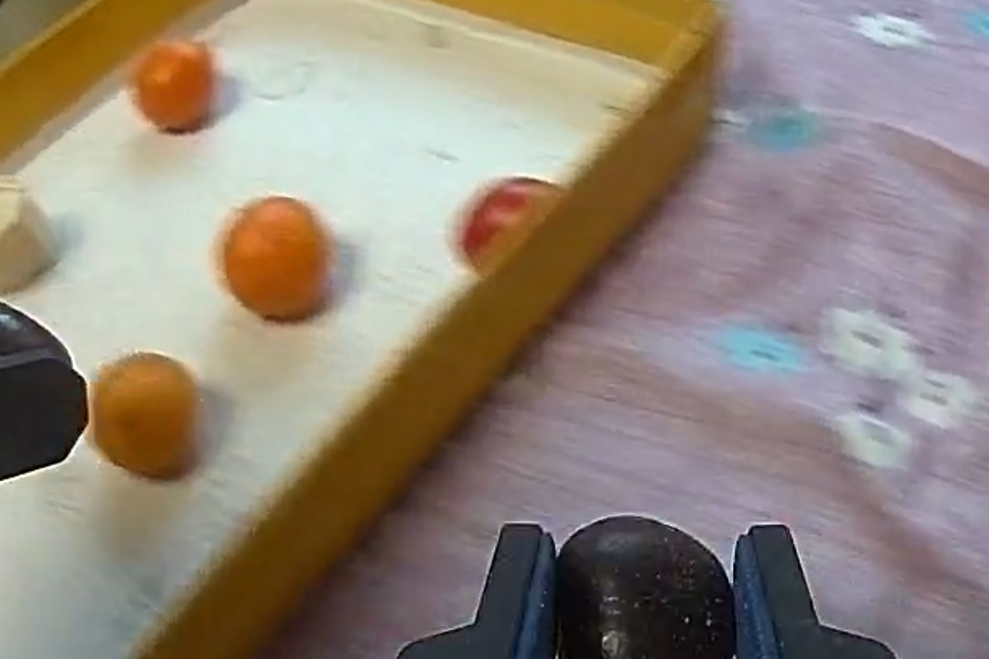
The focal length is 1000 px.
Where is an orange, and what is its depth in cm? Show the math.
Location: (277, 250)
Edges: (275, 198), (275, 321)
Size in pixels = 321 − 198 = 123 px
True size ≈ 3.5 cm
Depth = focal length × true size / size in pixels = 1000 × 3.5 / 123 = 28.5 cm
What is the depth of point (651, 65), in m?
0.335
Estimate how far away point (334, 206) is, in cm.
30.9
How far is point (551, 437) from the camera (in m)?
0.247
